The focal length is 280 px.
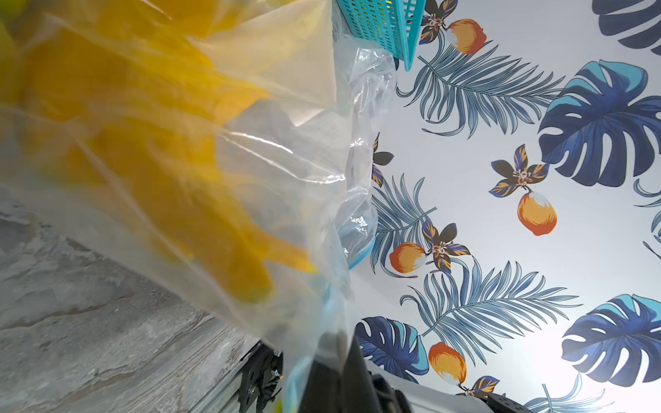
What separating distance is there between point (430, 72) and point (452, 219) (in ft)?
1.118

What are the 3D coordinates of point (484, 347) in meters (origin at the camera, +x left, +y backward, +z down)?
(-0.368, -0.669, 0.313)

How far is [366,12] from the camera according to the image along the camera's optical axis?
0.360 meters

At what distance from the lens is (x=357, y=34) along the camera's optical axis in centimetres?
44.7

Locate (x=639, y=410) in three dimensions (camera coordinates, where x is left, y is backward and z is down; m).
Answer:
(-0.640, -0.578, 0.396)

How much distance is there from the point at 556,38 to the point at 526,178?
0.290m

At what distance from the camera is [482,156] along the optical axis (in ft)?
2.095

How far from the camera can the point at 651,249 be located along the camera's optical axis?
548 millimetres

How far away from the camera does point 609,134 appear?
0.553 meters

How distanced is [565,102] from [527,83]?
3.36 inches

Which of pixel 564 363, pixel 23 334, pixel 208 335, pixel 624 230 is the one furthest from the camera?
pixel 564 363

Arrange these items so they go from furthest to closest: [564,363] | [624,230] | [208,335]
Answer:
[564,363] > [624,230] > [208,335]

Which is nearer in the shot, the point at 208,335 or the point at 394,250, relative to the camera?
the point at 208,335

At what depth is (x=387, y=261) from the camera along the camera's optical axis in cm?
73.7

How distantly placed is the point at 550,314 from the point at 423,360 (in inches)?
12.04

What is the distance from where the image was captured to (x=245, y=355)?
395 millimetres

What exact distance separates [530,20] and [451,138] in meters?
0.288

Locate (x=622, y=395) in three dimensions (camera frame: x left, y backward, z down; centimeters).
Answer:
(-61.5, -58.5, 37.1)

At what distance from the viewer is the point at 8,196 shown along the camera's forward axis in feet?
0.419

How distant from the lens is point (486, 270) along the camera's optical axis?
65.5 centimetres

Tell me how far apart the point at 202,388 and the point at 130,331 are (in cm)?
14.5

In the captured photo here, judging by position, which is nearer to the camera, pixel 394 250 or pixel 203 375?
pixel 203 375

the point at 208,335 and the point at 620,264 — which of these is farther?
the point at 620,264
